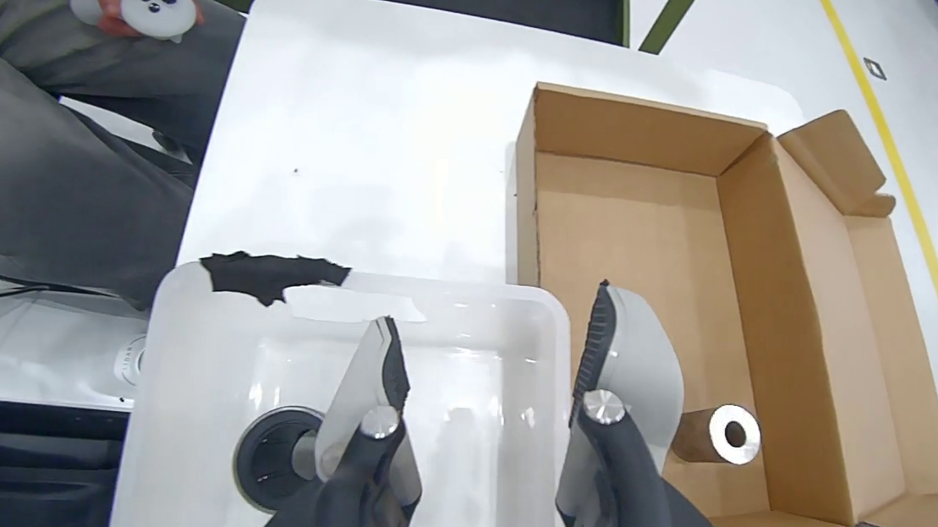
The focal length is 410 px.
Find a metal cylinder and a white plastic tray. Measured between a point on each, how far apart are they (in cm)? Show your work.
Metal cylinder: pixel (725, 432), depth ≈ 27.7 cm
White plastic tray: pixel (485, 352), depth ≈ 30.1 cm
Offset in the image plane ≈ 17.8 cm
Depth offset = 30.1 - 27.7 = 2.4 cm
Total distance = sqrt(offset in the image plane^2 + depth offset^2) = sqrt(17.8^2 + 2.4^2) = 18.0 cm
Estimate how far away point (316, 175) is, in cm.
31.8
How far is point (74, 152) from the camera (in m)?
0.36
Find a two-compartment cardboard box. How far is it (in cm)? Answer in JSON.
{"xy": [759, 246], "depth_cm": 34.3}
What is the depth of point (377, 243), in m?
0.31
